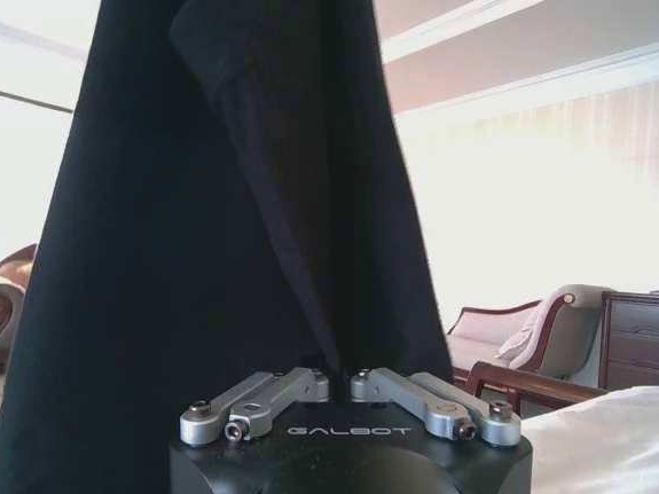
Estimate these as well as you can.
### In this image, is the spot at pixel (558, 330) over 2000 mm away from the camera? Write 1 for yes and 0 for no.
1

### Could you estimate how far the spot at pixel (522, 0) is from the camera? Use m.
2.674 m

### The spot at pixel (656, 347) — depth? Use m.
2.469 m

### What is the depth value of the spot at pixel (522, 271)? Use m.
3.550 m

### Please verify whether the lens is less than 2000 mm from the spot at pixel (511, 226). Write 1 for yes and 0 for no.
0

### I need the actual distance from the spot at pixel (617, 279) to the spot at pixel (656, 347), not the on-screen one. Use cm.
70.0 cm

